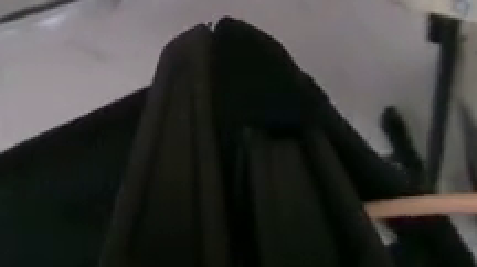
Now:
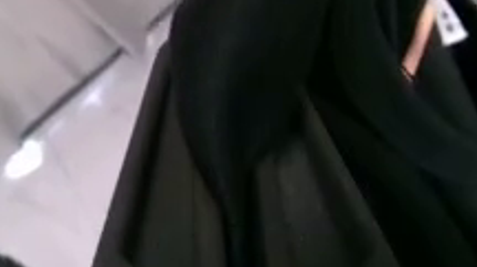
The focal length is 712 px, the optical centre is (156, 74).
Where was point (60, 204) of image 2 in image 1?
out of view
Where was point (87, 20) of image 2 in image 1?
out of view
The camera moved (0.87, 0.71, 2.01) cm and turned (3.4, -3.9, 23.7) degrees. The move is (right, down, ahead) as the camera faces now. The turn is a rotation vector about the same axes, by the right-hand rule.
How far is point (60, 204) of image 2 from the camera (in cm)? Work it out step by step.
In image 1: out of view, so can't triangulate
Depth by eye ≈ 157.2 cm
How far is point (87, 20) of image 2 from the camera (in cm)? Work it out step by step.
In image 1: out of view, so can't triangulate
Depth by eye ≈ 165.7 cm
